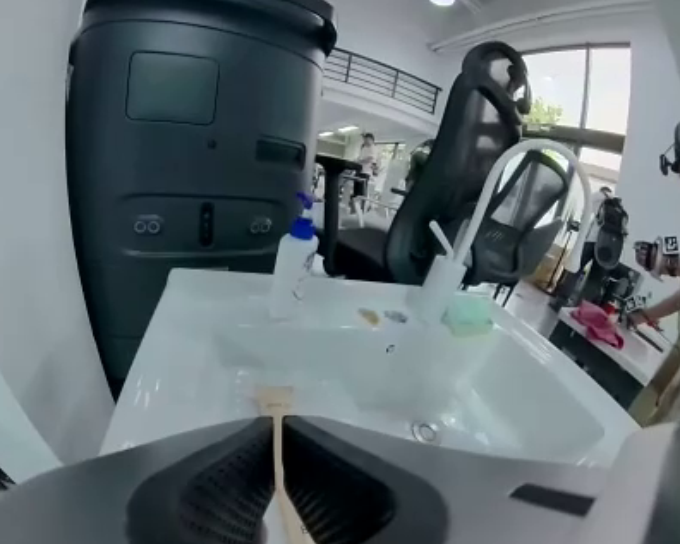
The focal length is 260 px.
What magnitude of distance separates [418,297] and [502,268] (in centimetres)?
96.8

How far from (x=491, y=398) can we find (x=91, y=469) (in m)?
0.640

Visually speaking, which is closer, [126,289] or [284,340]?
[284,340]

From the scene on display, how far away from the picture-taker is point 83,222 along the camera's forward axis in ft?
1.061

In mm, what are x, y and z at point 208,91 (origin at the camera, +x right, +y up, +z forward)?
(-214, 328, 371)

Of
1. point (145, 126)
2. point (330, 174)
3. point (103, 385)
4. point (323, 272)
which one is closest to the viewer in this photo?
point (145, 126)

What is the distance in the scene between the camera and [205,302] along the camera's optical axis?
31.5 centimetres

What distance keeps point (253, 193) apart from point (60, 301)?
0.406 m

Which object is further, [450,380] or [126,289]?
[450,380]

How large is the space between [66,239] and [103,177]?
131 mm

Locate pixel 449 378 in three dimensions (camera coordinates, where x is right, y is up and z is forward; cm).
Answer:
(23.4, -21.6, 51.6)

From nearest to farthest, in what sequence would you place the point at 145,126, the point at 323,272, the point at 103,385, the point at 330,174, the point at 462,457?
the point at 462,457, the point at 145,126, the point at 103,385, the point at 330,174, the point at 323,272

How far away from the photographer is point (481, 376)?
0.522 meters

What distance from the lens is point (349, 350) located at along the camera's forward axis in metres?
0.403

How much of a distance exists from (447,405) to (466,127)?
65.4cm

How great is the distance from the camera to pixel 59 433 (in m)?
0.204

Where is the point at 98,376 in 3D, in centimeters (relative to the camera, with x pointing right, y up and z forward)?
(-47.6, -21.1, 35.2)

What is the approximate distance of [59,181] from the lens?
8.92 inches

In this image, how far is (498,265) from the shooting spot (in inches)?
47.63

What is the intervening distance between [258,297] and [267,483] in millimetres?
302

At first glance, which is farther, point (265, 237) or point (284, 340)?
point (265, 237)

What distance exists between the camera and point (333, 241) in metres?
0.890

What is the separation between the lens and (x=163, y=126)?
0.349 m
